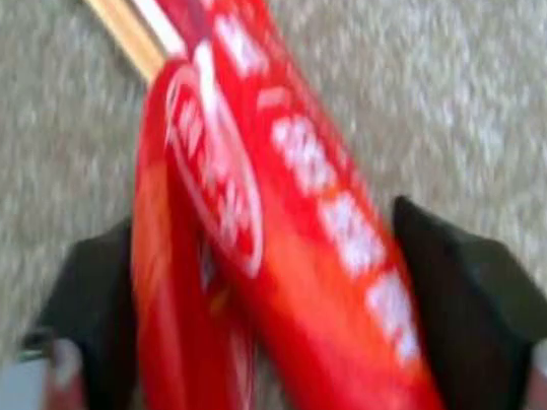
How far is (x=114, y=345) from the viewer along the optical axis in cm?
8.8

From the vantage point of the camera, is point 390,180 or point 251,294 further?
point 390,180

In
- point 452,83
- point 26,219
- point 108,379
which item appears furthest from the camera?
point 452,83

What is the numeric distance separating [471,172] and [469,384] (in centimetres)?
7.1

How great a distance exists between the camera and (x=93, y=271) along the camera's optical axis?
9.5cm

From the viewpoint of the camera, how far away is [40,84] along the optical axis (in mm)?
135

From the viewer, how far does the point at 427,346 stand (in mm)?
112

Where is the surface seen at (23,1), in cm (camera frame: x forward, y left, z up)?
(14.4, 7.5, 4.6)

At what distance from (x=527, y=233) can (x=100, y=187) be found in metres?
0.12

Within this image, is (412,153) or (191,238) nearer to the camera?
(191,238)

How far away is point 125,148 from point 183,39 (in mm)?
29

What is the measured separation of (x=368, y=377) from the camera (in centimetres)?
10.2

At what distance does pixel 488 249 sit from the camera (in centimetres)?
10.5

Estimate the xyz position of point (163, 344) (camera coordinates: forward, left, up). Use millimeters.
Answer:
(102, 23, -22)

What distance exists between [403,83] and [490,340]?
86mm

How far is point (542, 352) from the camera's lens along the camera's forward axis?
84mm

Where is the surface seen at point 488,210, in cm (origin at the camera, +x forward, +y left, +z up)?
(15.2, -6.4, -0.1)

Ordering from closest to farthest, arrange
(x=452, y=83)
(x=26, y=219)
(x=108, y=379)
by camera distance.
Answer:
(x=108, y=379), (x=26, y=219), (x=452, y=83)

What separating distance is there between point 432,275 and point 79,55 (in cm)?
10.6

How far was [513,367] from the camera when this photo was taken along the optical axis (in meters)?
0.09

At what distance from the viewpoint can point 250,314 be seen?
111mm

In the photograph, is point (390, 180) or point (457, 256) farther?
point (390, 180)

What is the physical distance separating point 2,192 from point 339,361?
89 mm
